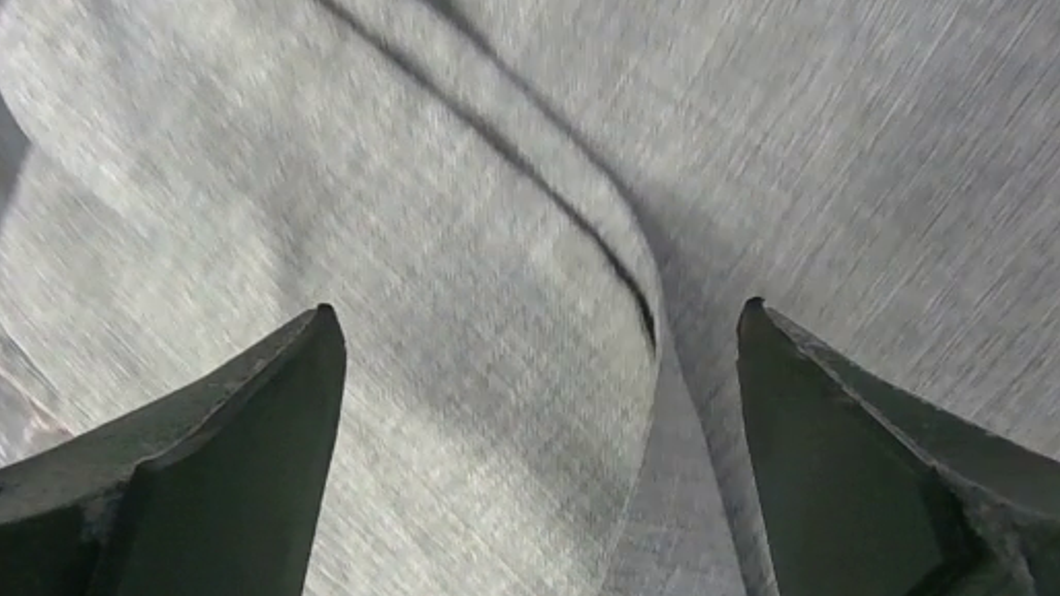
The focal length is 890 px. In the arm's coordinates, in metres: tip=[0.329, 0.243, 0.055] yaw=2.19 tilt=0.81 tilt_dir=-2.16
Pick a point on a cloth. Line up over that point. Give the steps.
Cloth: at (689, 25)
Where the gripper would land: (614, 275)
Gap right in the image ~ 0.015 m
Gap up in the image ~ 0.052 m
Image right, in the arm's axes = (cos(yaw), sin(yaw)) = (cos(2.19), sin(2.19)) = (-0.580, 0.814)
Image up, in the arm's axes = (-sin(yaw), cos(yaw)) = (-0.814, -0.580)
Move = gap right * image right + gap up * image up = 0.015 * (-0.580, 0.814) + 0.052 * (-0.814, -0.580) = (-0.051, -0.018) m
New position = tip + move = (0.329, 0.243) + (-0.051, -0.018) = (0.278, 0.225) m
Distance to move = sqrt((-0.051)**2 + (-0.018)**2) = 0.054 m
Lined up before moving (within 0.02 m)? 0.054 >= 0.02, so no
